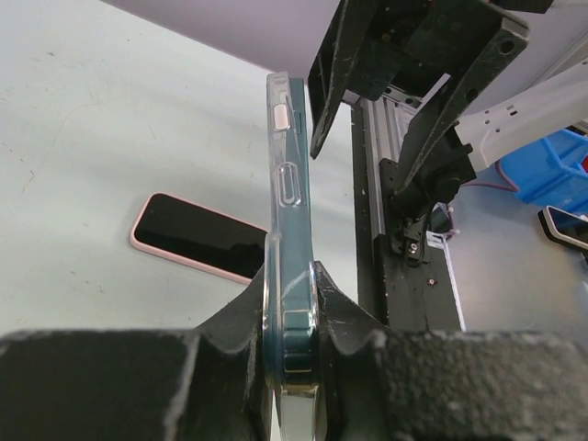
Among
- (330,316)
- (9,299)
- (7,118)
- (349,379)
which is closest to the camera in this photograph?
(349,379)

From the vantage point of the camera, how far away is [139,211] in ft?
1.315

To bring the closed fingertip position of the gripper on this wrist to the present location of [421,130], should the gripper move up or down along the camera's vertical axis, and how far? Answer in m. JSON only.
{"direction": "up", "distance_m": 0.086}

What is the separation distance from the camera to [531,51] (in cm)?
66.2

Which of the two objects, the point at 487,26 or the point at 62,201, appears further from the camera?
the point at 62,201

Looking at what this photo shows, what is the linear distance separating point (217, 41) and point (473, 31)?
22.12 inches

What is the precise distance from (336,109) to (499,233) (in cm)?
55.8

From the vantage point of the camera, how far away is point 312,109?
0.274 metres

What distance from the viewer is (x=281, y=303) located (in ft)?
0.290

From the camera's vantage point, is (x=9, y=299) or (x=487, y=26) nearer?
(x=487, y=26)

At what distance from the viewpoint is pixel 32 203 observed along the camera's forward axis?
0.360 m

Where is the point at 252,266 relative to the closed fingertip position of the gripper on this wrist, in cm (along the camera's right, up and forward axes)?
(-4.9, -3.2, 26.1)

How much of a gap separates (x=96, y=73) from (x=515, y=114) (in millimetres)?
553

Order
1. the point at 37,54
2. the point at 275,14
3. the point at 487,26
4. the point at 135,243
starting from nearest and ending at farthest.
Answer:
the point at 487,26 < the point at 135,243 < the point at 37,54 < the point at 275,14

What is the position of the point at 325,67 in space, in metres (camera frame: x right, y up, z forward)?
(0.021, 0.114, 0.263)

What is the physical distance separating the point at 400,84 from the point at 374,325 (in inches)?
9.96

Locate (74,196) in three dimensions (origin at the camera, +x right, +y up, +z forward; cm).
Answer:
(-23.8, 2.9, 38.2)

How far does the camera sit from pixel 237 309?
9.4 centimetres

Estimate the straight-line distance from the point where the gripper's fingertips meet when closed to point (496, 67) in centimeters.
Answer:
19.5

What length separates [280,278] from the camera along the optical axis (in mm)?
91

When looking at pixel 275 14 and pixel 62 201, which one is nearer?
pixel 62 201

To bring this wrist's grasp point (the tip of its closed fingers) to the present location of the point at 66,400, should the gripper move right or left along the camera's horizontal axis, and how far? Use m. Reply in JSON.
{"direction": "left", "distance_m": 0.018}

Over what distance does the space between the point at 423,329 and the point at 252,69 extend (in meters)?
0.518

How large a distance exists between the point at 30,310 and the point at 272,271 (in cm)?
31.8

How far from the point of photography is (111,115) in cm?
46.2

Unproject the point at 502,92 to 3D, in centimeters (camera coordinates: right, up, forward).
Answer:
(41.8, 26.7, 72.5)

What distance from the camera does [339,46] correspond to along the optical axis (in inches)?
9.07
